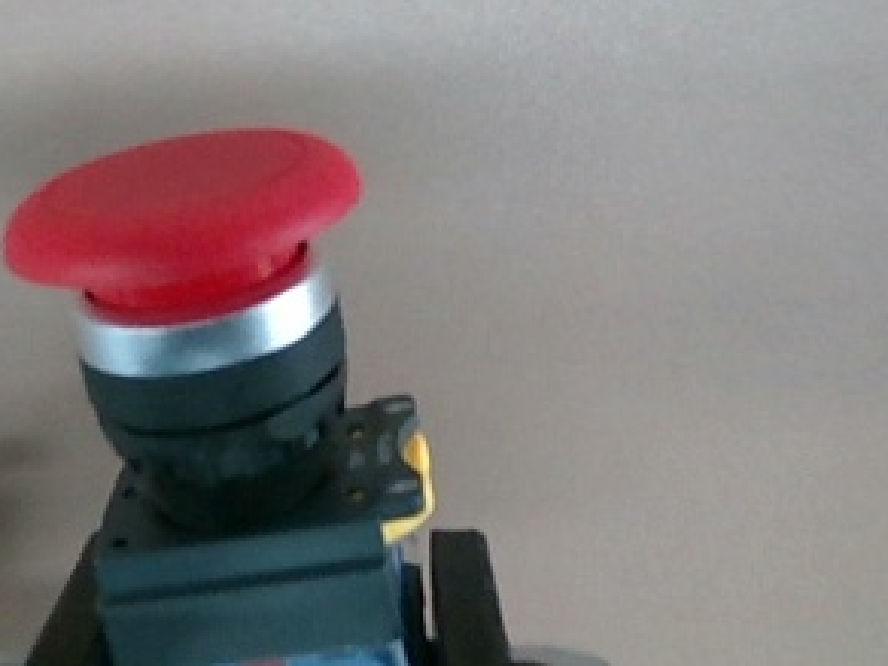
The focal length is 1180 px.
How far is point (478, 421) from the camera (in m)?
0.286
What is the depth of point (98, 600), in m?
0.137
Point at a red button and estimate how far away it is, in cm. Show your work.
Location: (187, 214)
Edge pixels: (7, 258), (355, 200)
Size in the image = √((355 − 7)² + (258 − 200)²) = 353 px
True size ≈ 4.0 cm
Depth = focal length × true size ÷ size in the image = 1180 × 4.0 ÷ 353 = 13.4 cm
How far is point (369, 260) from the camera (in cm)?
28.1
